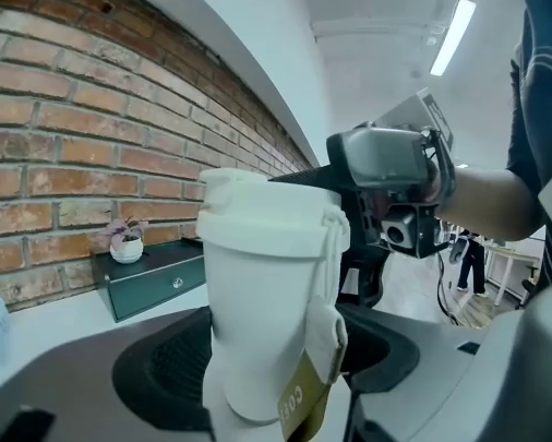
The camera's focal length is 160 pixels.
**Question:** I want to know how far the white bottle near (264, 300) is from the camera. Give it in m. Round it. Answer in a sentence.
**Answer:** The white bottle near (264, 300) sits 0.06 m from the camera.

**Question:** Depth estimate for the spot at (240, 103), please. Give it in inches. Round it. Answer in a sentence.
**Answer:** The estimated depth of the spot at (240, 103) from the camera is 23 in.

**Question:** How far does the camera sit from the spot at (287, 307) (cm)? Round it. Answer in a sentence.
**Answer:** In camera coordinates, the spot at (287, 307) has a depth of 7 cm.

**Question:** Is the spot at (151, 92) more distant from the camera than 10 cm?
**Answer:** Yes

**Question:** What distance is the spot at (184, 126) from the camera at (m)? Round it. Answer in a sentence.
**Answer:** The range from the camera to the spot at (184, 126) is 0.38 m.

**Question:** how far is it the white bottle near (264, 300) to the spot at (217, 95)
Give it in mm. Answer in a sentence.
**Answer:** Between the white bottle near (264, 300) and the spot at (217, 95), the distance is 646 mm.

